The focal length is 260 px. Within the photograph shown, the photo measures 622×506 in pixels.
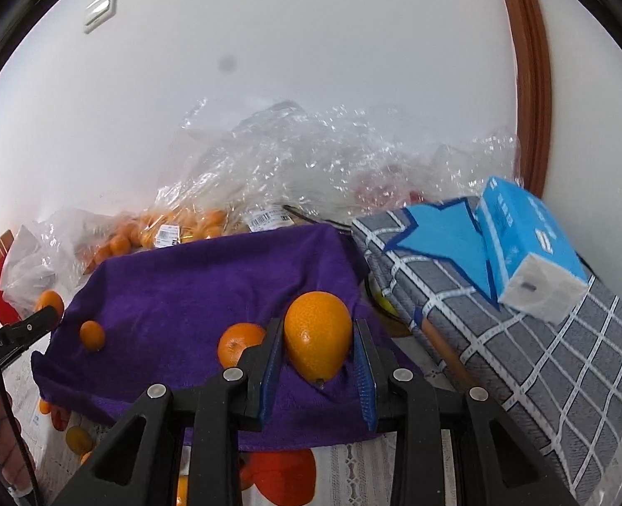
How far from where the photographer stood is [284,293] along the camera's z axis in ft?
0.782

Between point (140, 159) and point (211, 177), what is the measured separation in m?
0.166

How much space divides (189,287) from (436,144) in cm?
42.5

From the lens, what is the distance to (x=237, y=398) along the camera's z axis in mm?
68

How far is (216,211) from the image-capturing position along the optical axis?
0.352m

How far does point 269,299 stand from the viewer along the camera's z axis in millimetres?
236

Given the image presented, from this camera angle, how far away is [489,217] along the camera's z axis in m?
0.224

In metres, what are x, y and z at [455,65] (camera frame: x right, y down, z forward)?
(0.241, -0.322, 0.293)

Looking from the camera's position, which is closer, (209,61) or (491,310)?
(491,310)

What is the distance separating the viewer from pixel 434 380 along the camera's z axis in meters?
0.153

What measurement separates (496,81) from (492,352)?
47.9 centimetres

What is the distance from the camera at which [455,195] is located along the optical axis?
12.83 inches

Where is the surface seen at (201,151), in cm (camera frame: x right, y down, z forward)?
(-18.1, -16.7, 37.1)

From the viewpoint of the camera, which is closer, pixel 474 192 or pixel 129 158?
pixel 474 192

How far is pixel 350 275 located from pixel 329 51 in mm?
337

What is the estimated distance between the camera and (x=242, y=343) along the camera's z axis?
0.532 ft

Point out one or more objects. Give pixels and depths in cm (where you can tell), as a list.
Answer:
- mandarin (241, 344)
- oval orange (318, 340): 10.0 cm
- grey checked cloth (521, 332): 13.6 cm
- blue tissue pack (529, 253): 13.3 cm
- purple towel (189, 286): 26.9 cm

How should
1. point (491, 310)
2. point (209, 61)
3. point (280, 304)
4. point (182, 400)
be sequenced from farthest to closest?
point (209, 61) > point (280, 304) > point (491, 310) > point (182, 400)
